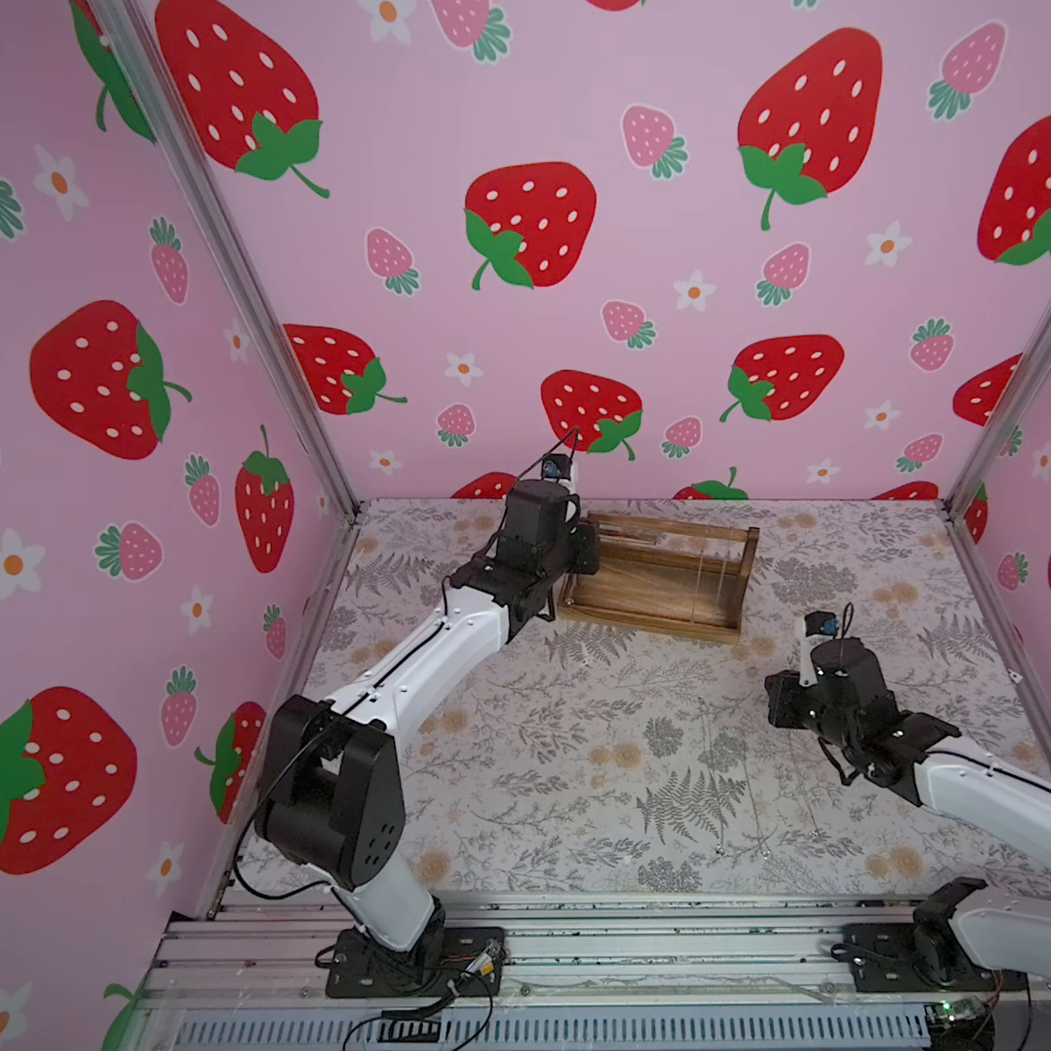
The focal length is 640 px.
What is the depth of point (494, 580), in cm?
63.0
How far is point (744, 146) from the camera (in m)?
0.815
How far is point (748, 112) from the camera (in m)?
0.789
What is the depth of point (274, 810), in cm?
47.5
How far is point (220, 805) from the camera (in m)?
0.884
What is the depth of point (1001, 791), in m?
0.534
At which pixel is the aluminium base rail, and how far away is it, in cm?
(588, 974), 75.3 cm
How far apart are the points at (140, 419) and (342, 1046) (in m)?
0.740
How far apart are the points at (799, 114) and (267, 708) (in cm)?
112.4
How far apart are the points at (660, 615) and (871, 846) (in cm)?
44.6
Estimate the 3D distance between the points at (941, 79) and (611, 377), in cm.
56.4
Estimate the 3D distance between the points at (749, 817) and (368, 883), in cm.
54.0
